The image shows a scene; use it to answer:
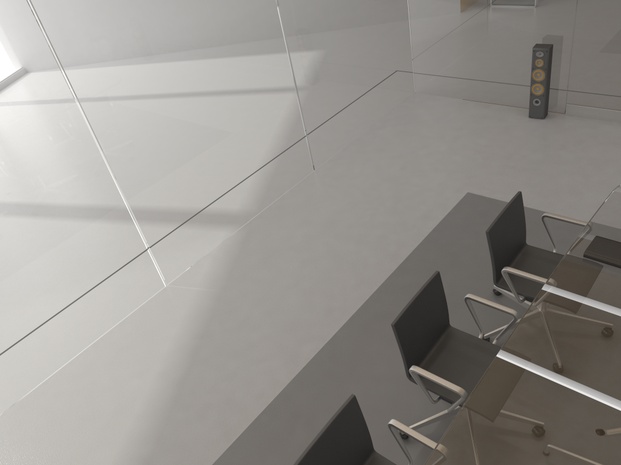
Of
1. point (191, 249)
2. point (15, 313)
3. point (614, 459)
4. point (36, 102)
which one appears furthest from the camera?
point (191, 249)

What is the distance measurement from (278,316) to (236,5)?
92.9 inches

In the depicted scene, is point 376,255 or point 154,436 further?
point 376,255

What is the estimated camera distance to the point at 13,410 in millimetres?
3602

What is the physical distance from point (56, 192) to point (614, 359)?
10.6 ft

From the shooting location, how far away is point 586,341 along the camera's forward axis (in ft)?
7.63

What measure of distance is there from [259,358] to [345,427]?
1.42m

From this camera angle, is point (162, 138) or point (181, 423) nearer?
point (181, 423)

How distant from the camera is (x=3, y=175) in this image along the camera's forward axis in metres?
3.18

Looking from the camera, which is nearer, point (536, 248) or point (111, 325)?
point (536, 248)

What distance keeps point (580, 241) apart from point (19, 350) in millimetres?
3498

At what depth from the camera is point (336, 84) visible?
5218 mm

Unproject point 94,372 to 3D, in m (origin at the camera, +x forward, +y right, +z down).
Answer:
(3.74, -1.50, 0.97)

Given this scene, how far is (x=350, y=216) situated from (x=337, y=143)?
1.17m

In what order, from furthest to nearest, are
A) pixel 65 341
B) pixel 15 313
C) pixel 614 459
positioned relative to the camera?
1. pixel 65 341
2. pixel 15 313
3. pixel 614 459

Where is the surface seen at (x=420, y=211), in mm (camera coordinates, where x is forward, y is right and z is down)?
(4489, 919, -180)

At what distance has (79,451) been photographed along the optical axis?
325 cm

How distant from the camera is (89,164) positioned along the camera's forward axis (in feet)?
11.7

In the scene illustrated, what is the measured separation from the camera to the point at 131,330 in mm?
4005

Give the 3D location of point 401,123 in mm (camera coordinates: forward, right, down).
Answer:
(5780, 981, -1177)

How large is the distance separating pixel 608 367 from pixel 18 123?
3.32 m

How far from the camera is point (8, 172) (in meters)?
3.20

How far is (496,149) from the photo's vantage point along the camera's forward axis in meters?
5.02
